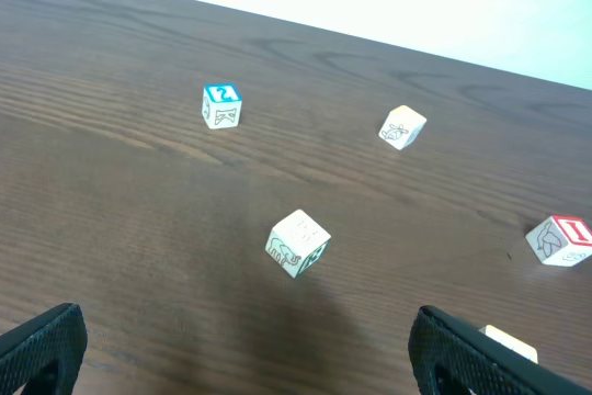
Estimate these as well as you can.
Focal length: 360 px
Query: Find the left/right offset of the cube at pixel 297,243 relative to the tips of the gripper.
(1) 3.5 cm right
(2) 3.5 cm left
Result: 1
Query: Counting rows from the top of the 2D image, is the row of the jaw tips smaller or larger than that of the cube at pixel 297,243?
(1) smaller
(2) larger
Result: 2
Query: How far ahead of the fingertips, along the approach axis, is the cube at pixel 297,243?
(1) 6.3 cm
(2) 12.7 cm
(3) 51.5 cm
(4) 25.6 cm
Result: 2
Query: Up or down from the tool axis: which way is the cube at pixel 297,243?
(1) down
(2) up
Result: 1
